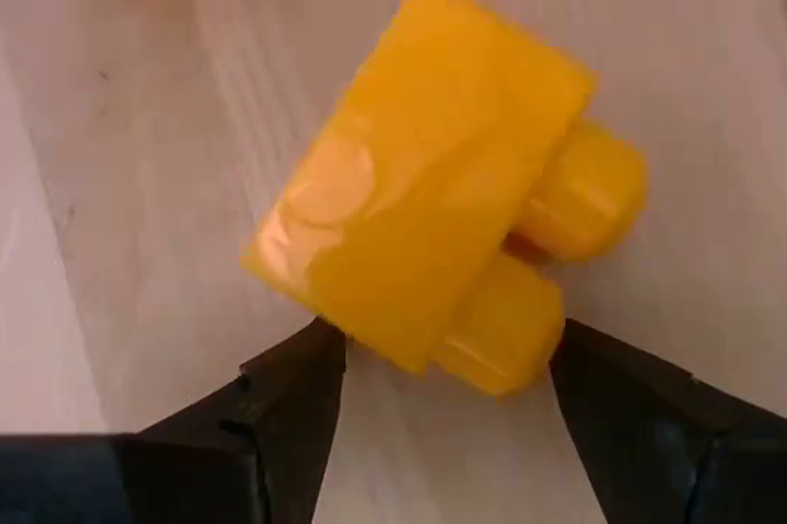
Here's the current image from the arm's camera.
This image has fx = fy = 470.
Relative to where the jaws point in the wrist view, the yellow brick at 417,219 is 0.035 metres up.
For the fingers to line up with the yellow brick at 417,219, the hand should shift 0.008 metres left.
